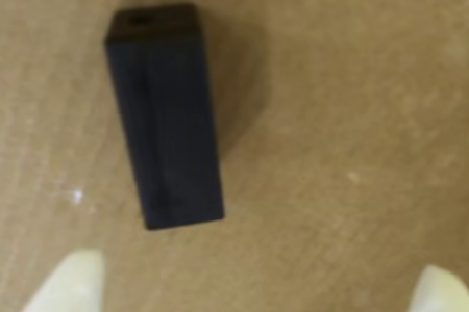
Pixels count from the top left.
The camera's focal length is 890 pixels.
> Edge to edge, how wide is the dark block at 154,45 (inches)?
Roughly 0.5 in
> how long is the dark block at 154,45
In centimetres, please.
Roughly 3.6 cm
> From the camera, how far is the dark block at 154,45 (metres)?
Roughly 0.128 m
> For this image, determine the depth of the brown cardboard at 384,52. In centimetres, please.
Roughly 15.7 cm
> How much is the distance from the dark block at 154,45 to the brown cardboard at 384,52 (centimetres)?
Roughly 4.8 cm
